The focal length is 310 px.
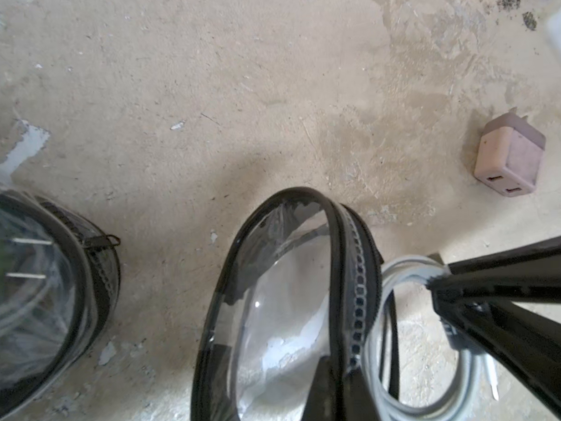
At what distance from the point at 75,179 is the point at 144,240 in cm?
4.1

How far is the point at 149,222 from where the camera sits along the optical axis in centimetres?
16.9

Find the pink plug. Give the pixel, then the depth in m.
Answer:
[509,160], 0.188 m

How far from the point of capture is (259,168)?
183 millimetres

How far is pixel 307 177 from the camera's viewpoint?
0.613 ft

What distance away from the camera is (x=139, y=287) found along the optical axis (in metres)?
0.16

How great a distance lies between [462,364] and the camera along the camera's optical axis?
0.14 metres

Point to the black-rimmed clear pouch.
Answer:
(275, 311)

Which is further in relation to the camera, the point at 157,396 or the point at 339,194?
the point at 339,194

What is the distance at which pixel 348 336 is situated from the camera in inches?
3.27

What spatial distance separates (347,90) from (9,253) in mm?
183

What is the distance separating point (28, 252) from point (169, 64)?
10.7 centimetres

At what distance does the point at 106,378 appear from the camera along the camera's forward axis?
15.6 centimetres

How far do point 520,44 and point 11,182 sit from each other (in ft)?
1.23

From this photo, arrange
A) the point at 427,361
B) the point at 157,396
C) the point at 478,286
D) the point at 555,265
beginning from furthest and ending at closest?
the point at 427,361, the point at 157,396, the point at 478,286, the point at 555,265

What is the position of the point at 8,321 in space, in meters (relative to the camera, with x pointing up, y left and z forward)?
(-0.040, 0.103, 0.143)

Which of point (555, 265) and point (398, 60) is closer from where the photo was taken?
point (555, 265)

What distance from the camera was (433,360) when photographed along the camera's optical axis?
0.604 feet

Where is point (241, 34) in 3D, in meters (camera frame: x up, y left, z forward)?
(0.101, 0.022, 0.194)
